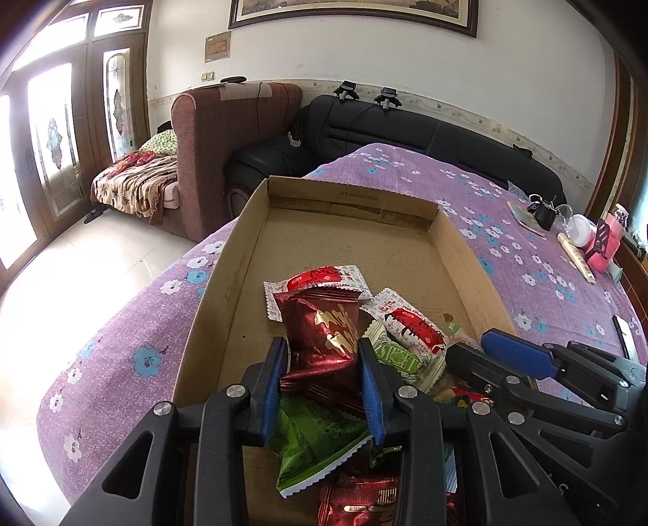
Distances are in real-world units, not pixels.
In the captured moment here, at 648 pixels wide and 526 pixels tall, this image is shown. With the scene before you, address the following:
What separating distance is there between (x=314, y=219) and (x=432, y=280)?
0.442 ft

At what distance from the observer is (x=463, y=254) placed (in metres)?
0.21

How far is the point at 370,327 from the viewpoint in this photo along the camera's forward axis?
153mm

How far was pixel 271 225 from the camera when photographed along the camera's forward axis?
0.796ft

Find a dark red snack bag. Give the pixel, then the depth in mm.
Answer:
(321, 331), 106 mm

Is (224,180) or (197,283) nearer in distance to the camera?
(197,283)

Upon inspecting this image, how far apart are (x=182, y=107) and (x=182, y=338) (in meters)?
1.19

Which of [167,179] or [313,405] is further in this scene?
[167,179]

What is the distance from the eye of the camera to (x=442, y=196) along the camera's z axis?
0.39 meters

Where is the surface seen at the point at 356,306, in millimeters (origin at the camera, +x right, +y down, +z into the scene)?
(17, 13, 120)

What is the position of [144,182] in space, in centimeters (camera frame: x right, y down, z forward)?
(-113.3, -62.2, 121.9)

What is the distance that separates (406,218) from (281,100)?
1.49 meters

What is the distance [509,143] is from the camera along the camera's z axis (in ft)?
3.63

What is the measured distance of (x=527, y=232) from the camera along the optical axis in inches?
14.35

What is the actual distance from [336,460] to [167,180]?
1.59 metres

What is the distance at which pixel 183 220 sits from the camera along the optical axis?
4.194ft

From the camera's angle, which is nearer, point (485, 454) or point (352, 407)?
point (485, 454)

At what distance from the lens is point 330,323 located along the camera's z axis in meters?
0.11
